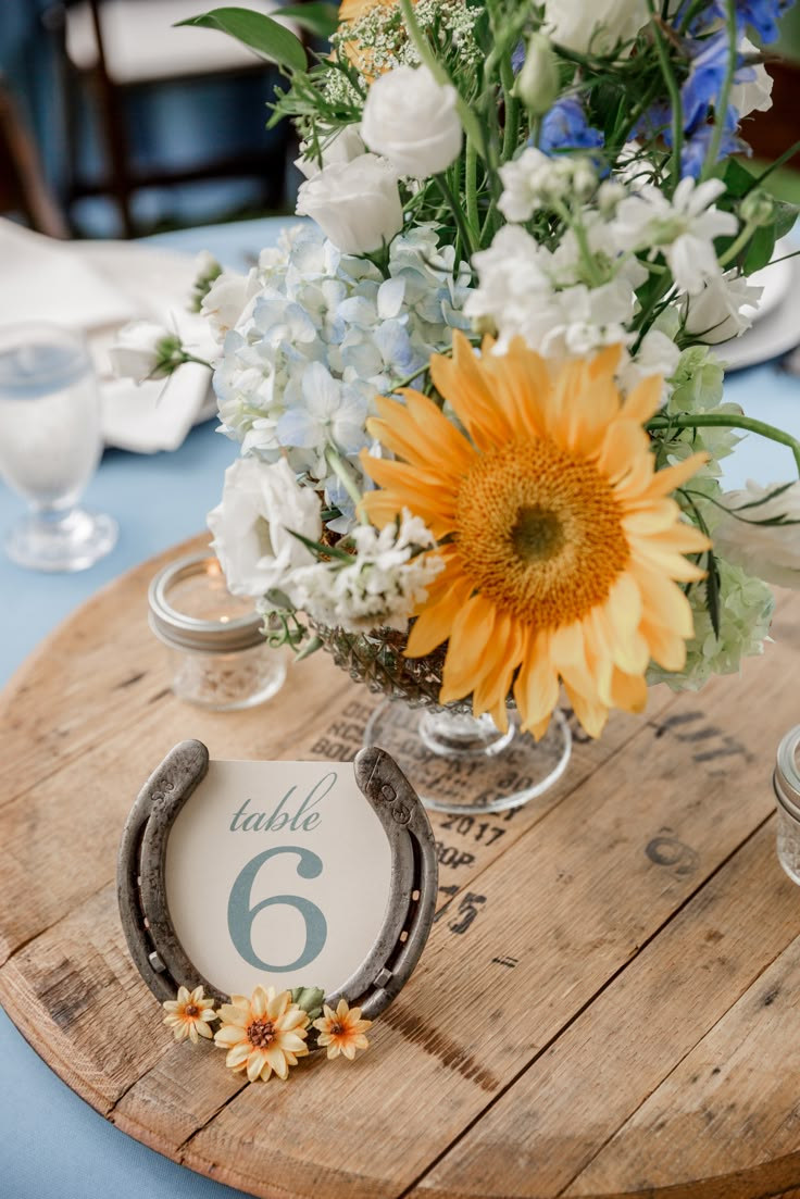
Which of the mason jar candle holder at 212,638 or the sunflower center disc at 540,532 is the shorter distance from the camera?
The sunflower center disc
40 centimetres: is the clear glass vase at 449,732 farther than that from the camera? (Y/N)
Y
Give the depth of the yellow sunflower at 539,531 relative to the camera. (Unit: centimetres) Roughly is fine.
69 centimetres
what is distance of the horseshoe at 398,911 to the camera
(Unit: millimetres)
755 millimetres
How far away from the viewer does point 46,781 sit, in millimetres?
890 millimetres
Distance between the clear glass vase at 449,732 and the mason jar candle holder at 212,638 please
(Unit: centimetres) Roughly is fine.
12 centimetres
